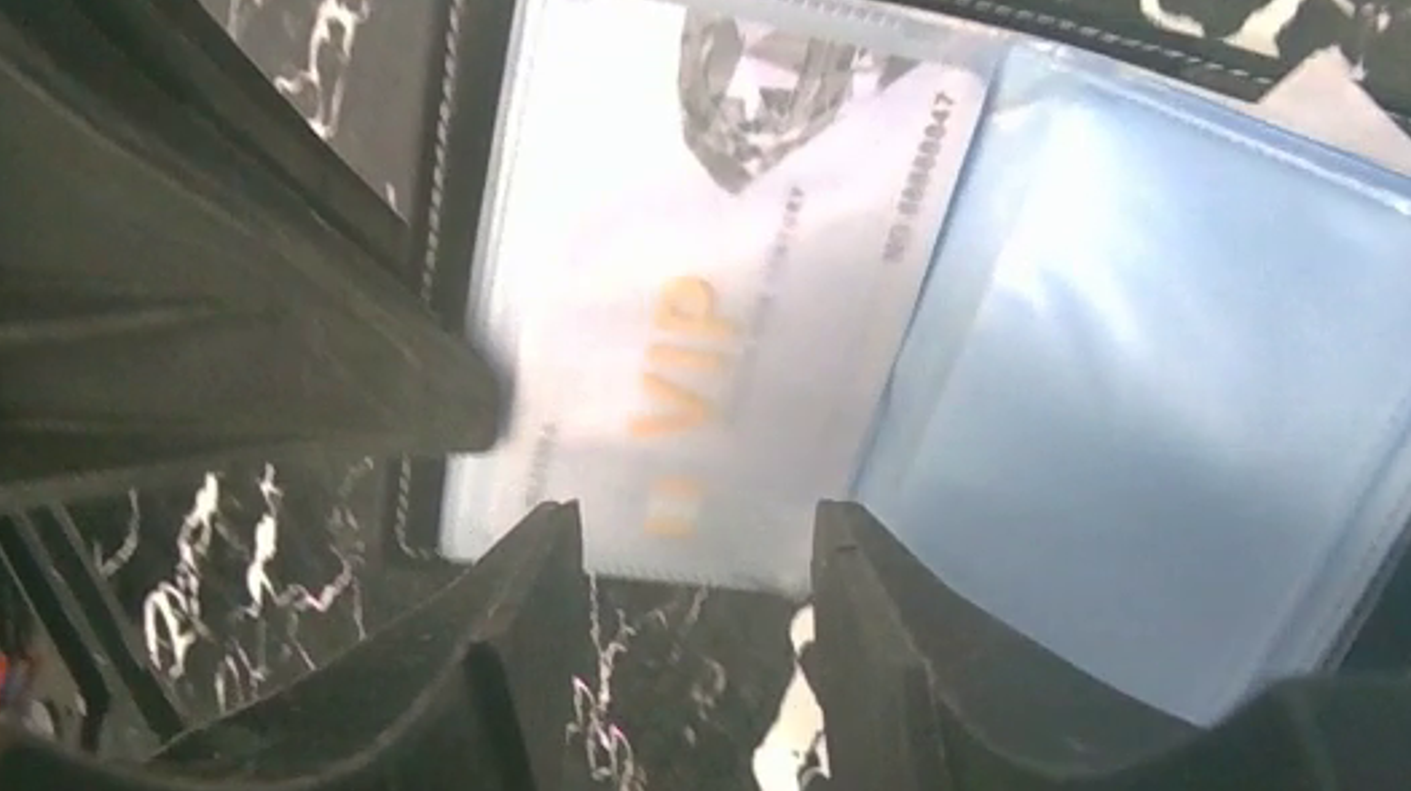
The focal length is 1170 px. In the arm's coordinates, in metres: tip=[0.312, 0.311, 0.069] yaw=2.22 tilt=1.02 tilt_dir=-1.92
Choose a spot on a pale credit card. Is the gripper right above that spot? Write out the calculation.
Pale credit card: at (709, 323)
Going straight down, the gripper lands at: (873, 479)
Gap right in the image ~ -0.013 m
Gap up in the image ~ 0.025 m
Image right, in the arm's axes = (cos(yaw), sin(yaw)) = (cos(2.22), sin(2.22)) = (-0.605, 0.797)
Image up, in the arm's axes = (-sin(yaw), cos(yaw)) = (-0.797, -0.605)
Move = gap right * image right + gap up * image up = -0.013 * (-0.605, 0.797) + 0.025 * (-0.797, -0.605) = (-0.012, -0.025) m
New position = tip + move = (0.312, 0.311) + (-0.012, -0.025) = (0.300, 0.286) m
Distance to move = sqrt((-0.012)**2 + (-0.025)**2) = 0.028 m
Lined up (within 0.02 m)? 0.028 >= 0.02, so no
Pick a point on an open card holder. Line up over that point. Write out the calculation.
Open card holder: at (1235, 416)
Going straight down, the gripper lands at: (873, 479)
Gap right in the image ~ 0.054 m
Gap up in the image ~ 0.014 m
Image right, in the arm's axes = (cos(yaw), sin(yaw)) = (cos(2.22), sin(2.22)) = (-0.605, 0.797)
Image up, in the arm's axes = (-sin(yaw), cos(yaw)) = (-0.797, -0.605)
Move = gap right * image right + gap up * image up = 0.054 * (-0.605, 0.797) + 0.014 * (-0.797, -0.605) = (-0.044, 0.035) m
New position = tip + move = (0.312, 0.311) + (-0.044, 0.035) = (0.268, 0.346) m
Distance to move = sqrt((-0.044)**2 + 0.035**2) = 0.056 m
Lined up before moving (within 0.02 m)? 0.056 >= 0.02, so no
